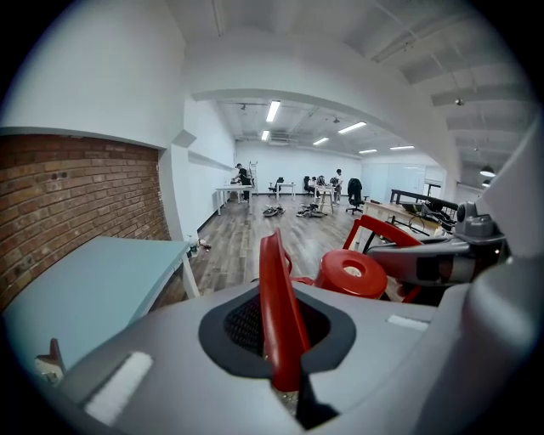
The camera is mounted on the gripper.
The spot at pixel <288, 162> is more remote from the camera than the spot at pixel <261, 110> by 257 centimetres.
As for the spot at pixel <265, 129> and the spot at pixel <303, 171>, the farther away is the spot at pixel <303, 171>.
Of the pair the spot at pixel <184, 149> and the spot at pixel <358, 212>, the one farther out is the spot at pixel <358, 212>.
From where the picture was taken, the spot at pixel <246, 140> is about 574 centimetres away.
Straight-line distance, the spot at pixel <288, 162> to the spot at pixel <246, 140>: 240 centimetres.
